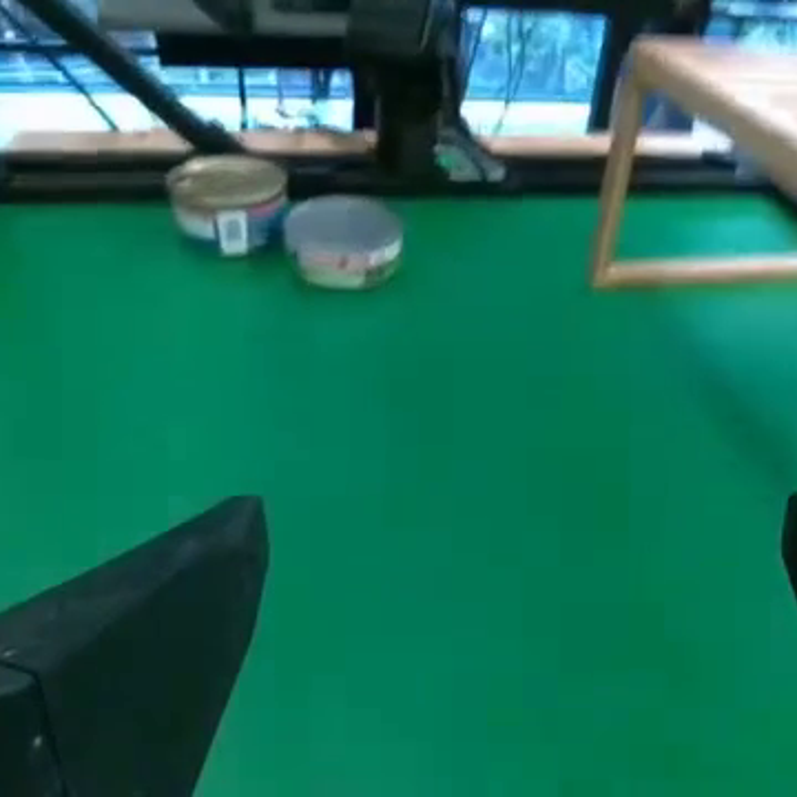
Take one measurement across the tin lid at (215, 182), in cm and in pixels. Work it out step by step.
Real size: about 8.8 cm
Endpoints: (167, 182), (286, 182)
Size in pixels = 286 - 167 = 119 px
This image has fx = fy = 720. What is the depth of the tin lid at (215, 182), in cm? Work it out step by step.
Depth = focal length * real size / size in pixels = 720 * 8.8 / 119 = 53.2 cm
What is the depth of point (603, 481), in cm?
38.6
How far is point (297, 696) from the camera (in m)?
0.276
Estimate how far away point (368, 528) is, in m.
0.345
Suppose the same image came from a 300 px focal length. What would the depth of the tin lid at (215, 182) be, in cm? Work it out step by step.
Depth = focal length * real size / size in pixels = 300 * 8.8 / 119 = 22.2 cm
